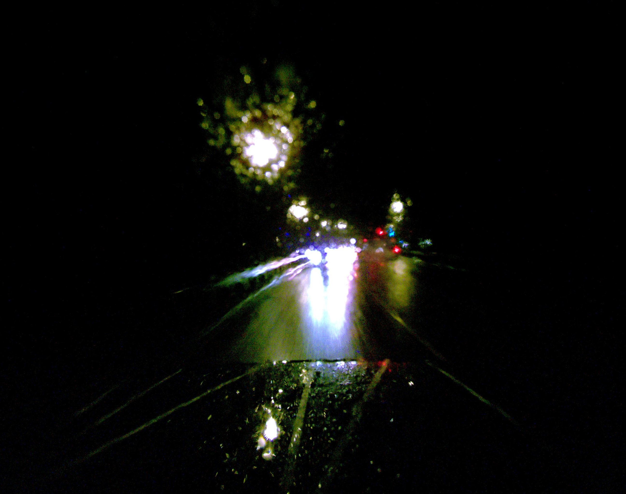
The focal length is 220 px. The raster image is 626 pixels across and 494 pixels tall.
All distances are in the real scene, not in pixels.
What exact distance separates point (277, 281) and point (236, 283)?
3.41 m

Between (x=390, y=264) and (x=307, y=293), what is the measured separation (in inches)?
665

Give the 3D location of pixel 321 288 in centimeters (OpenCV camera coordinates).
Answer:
(30, 154, 874)

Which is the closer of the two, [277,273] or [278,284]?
[278,284]

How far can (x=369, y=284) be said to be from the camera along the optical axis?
9.28m

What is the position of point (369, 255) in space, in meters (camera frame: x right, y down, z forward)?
(4.64, 0.47, 18.34)

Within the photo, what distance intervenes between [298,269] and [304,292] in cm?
807

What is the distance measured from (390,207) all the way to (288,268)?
48.2 m

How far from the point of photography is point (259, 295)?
769 cm

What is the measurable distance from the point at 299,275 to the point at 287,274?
746 mm

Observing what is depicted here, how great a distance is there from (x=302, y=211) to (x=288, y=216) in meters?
29.9

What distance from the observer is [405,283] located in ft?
30.3

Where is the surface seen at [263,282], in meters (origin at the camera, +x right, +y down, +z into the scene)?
(-2.35, 1.54, 10.21)

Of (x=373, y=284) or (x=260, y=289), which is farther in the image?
(x=373, y=284)

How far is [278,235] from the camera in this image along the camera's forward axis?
2915 cm

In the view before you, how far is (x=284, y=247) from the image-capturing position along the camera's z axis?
2829 cm

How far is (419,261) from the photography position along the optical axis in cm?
1947

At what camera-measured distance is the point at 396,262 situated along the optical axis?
891 inches

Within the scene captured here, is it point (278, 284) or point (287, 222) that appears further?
point (287, 222)

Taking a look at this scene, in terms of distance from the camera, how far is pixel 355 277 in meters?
11.2

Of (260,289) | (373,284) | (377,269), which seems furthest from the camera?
(377,269)

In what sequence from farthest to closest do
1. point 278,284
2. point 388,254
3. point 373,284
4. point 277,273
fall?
1. point 388,254
2. point 277,273
3. point 278,284
4. point 373,284

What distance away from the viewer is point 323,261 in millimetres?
17207
